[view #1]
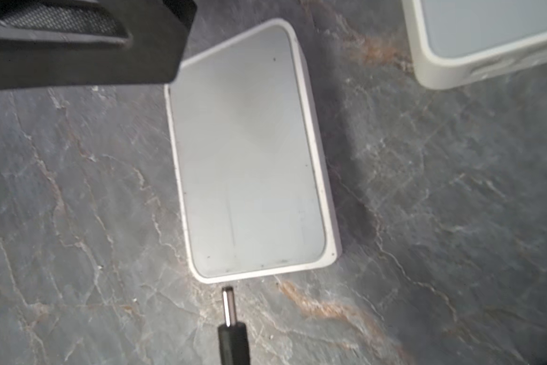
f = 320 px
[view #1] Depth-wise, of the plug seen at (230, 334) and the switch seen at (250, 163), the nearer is the plug.
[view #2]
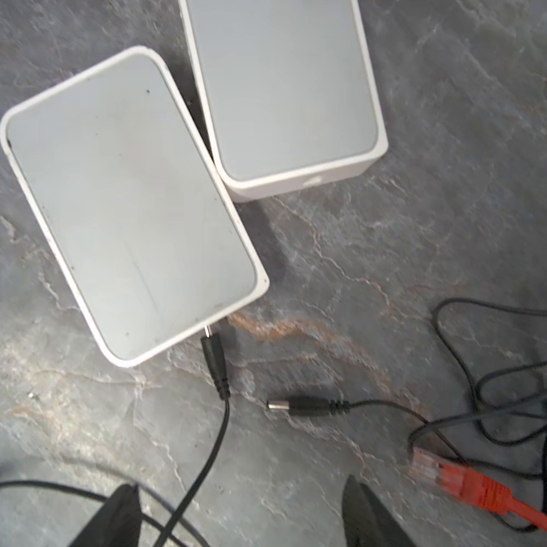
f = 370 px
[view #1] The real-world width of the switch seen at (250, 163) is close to 7.2 centimeters.
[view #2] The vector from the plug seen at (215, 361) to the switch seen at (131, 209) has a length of 6.9 centimeters.
